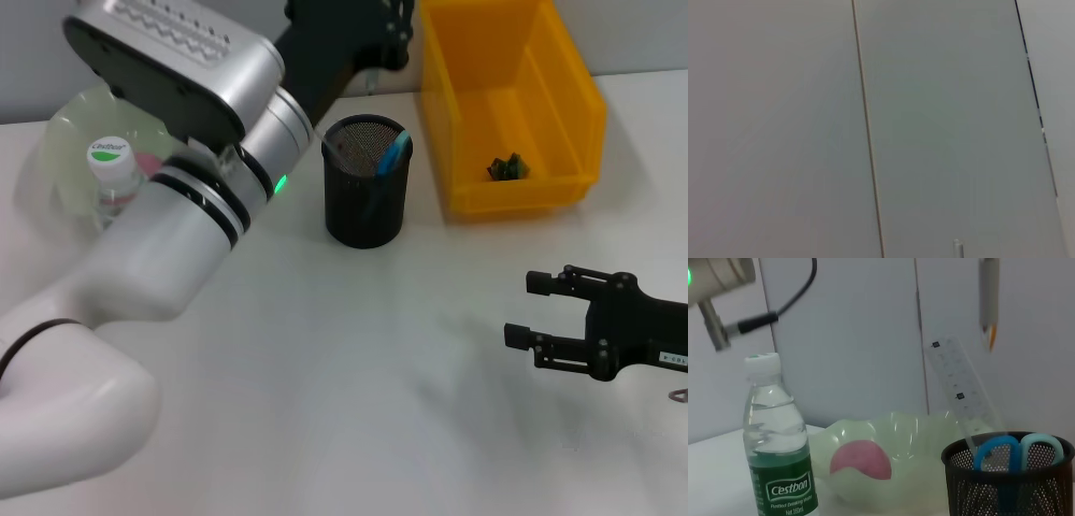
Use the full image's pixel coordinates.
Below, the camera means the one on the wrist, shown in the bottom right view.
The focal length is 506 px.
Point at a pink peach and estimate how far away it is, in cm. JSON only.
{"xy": [861, 460], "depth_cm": 53.6}
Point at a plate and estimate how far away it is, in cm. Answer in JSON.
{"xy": [910, 435], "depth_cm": 64.9}
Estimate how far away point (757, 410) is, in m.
0.45
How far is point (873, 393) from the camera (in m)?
0.76
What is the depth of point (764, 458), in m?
0.45
